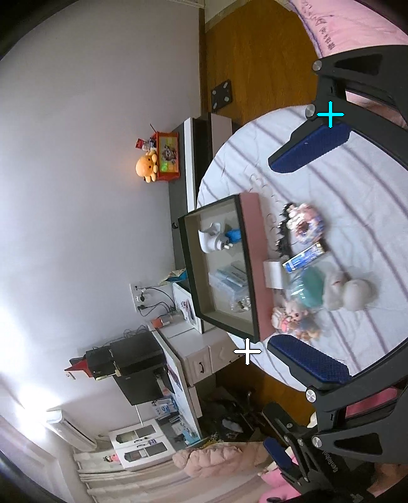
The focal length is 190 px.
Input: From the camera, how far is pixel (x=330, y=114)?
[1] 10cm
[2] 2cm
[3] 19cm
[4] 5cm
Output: 4
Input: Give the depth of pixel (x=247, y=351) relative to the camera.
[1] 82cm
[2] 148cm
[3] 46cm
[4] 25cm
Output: 3
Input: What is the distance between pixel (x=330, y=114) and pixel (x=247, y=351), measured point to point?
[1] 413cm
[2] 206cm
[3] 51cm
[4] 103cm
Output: 3
